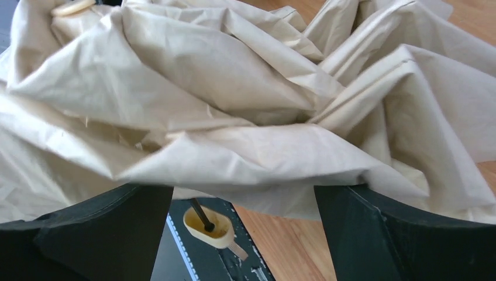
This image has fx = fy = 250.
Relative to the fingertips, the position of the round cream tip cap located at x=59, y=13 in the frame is higher.
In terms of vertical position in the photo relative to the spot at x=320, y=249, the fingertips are further up.
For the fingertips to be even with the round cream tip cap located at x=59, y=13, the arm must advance 35 millimeters.
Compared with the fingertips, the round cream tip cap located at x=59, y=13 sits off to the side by 80 millimeters left.
